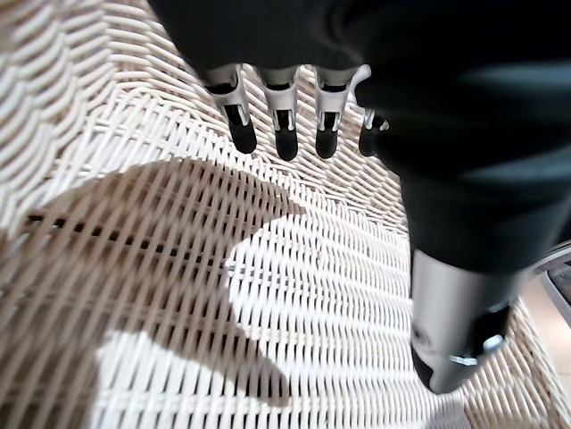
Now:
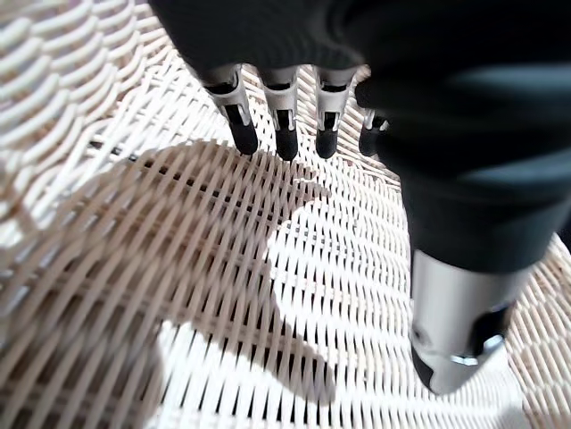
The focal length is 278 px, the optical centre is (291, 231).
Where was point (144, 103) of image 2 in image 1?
[87, 156]
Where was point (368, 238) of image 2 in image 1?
[329, 271]
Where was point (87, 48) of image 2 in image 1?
[16, 116]
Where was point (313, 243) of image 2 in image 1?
[276, 287]
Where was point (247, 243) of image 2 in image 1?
[208, 301]
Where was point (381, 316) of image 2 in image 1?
[341, 352]
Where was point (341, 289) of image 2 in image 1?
[303, 331]
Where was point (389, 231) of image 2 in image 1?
[349, 260]
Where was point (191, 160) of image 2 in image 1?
[145, 215]
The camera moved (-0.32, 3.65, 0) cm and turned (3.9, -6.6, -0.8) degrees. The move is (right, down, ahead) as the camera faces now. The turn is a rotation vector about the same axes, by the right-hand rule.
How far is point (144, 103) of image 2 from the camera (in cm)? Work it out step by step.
In image 1: (87, 156)
Lens distortion: small
Without the rotation = (87, 156) rotated by (-3.9, 6.6, 0.8) degrees = (136, 178)
Disparity in y = 178 − 103 = 75 px
Pixels from centre = 178 − 231 = -53 px
Depth = (focal length × move down − pixels from centre × move ahead) / disparity = (278 × 3.65 − (-53) × 0) / 75 = (1014.7 − 0) / 75 = 1014.7 / 75 = 13.5 cm
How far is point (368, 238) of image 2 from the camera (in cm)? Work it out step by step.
In image 1: (329, 271)
Lens distortion: small
Without the rotation = (329, 271) rotated by (-3.9, 6.6, 0.8) degrees = (362, 292)
Disparity in y = 292 − 238 = 54 px
Pixels from centre = 292 − 231 = 61 px
Depth = (focal length × move down − pixels from centre × move ahead) / disparity = (278 × 3.65 − 61 × 0) / 54 = (1014.7 − 0) / 54 = 1014.7 / 54 = 18.8 cm
